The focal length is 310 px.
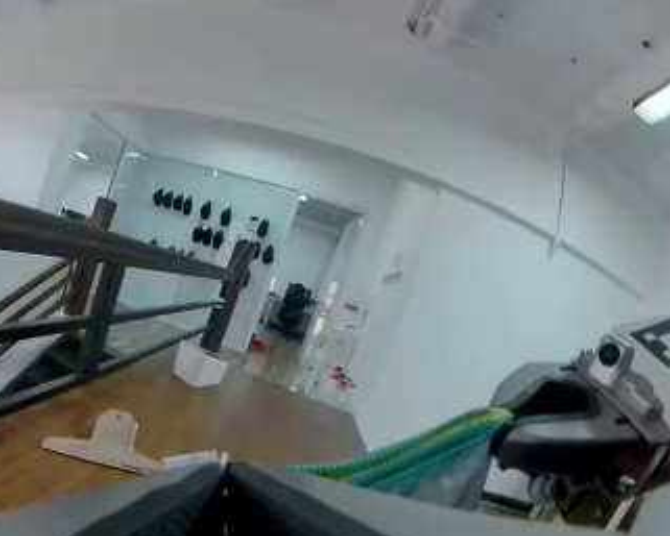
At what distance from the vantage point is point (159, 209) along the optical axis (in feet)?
13.416

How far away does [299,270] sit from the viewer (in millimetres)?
7058

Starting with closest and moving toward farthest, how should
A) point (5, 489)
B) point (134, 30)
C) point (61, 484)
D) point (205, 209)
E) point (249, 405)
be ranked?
1. point (5, 489)
2. point (61, 484)
3. point (249, 405)
4. point (134, 30)
5. point (205, 209)

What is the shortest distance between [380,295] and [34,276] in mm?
3100

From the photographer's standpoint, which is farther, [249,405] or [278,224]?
[278,224]

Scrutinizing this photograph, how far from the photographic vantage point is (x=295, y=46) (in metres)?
2.457

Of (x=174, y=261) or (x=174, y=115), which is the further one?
(x=174, y=115)

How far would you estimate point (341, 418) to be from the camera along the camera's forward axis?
0.885m

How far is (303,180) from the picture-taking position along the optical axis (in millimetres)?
4227

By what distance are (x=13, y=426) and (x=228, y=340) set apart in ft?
13.183

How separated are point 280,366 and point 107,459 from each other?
417.1 cm

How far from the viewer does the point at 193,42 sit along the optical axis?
236.4 cm

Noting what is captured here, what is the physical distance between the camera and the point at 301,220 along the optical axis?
711.2 cm

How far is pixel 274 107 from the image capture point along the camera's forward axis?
2379 millimetres

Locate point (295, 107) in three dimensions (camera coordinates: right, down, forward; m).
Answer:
(-0.250, -1.269, 2.399)

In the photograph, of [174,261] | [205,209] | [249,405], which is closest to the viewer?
[249,405]

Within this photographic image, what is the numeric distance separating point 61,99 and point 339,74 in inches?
105.65

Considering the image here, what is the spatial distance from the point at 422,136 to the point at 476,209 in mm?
682

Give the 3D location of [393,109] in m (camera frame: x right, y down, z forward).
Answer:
(0.504, -1.234, 2.490)

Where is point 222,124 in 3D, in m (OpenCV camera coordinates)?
(-0.878, -1.254, 2.467)

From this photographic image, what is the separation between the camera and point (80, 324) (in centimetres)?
57.8

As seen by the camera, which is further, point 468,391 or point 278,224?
point 278,224

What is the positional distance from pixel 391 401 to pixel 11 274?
9.861 ft
